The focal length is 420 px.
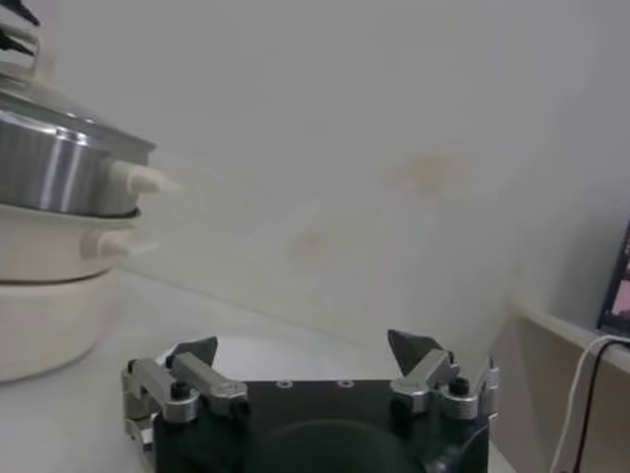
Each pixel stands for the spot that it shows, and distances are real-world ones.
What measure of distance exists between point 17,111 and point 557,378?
2.530 ft

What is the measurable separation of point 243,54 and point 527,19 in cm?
49.6

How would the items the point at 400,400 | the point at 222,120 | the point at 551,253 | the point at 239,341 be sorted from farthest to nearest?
the point at 551,253, the point at 222,120, the point at 239,341, the point at 400,400

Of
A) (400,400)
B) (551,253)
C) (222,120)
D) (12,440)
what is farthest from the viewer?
(551,253)

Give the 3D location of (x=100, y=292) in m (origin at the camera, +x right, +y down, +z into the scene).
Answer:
(-0.204, 0.053, 0.386)

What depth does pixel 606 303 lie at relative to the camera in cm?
71.0

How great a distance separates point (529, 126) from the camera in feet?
2.546

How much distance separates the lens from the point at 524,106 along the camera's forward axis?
77.2 centimetres

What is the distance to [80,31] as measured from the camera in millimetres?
683

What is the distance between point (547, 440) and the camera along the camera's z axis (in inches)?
28.81

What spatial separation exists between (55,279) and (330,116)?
0.534 metres

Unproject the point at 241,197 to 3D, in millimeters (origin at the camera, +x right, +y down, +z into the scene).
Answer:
(-130, -68, 737)

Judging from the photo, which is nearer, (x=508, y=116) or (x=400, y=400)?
(x=400, y=400)

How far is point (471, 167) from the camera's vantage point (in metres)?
0.773

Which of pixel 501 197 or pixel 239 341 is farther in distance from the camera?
pixel 501 197

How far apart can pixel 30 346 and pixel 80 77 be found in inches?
21.19

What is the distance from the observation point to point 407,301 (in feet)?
2.561

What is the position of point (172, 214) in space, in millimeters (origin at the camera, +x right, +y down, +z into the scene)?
(-251, -39, 727)

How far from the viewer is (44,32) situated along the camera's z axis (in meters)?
0.677

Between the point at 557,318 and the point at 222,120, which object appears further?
the point at 557,318

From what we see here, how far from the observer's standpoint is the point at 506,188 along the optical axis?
0.782 m

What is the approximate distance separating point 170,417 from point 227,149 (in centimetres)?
63.3

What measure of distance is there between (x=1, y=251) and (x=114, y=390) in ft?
0.520
